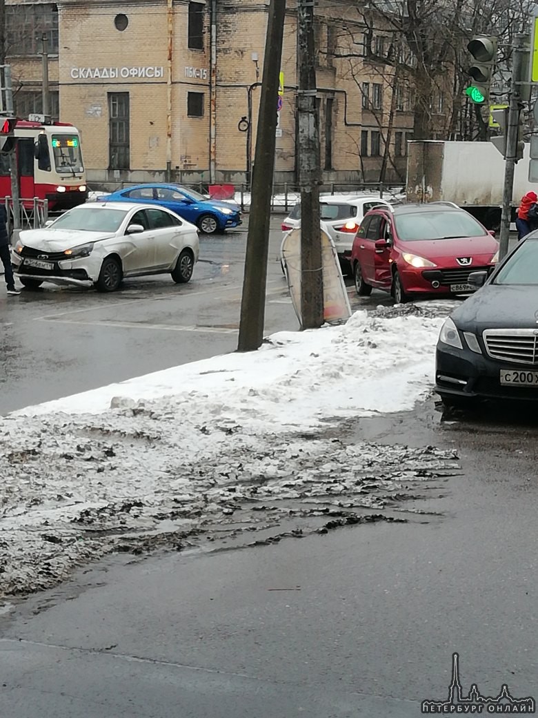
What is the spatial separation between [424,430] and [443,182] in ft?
102

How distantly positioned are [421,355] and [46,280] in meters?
10.3

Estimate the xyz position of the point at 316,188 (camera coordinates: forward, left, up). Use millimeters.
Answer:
(15070, -618, 2192)

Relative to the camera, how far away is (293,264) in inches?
609

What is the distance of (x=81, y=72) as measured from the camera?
182ft

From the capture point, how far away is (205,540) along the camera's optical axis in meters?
6.42

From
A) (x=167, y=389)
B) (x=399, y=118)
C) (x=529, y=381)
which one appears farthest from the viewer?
(x=399, y=118)

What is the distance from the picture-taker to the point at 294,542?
20.9ft

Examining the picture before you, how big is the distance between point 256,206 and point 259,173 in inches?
14.5

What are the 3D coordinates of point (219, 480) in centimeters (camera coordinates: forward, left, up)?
(757, 32, -79)

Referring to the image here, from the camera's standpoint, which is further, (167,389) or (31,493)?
(167,389)

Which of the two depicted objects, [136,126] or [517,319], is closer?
[517,319]

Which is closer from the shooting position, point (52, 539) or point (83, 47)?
point (52, 539)

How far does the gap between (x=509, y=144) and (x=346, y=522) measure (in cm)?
1066

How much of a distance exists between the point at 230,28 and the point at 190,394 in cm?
4610

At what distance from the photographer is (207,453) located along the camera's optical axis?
8242 mm

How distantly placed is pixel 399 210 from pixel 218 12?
36.0 metres

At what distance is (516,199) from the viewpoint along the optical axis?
40188 mm

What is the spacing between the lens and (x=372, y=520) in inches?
266

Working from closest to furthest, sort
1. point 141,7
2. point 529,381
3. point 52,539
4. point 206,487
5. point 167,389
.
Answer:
point 52,539 → point 206,487 → point 529,381 → point 167,389 → point 141,7

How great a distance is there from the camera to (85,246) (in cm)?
2105

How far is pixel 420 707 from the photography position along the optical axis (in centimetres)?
419

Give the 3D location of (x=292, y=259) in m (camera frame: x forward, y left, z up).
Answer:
(15.45, -0.31, 1.31)
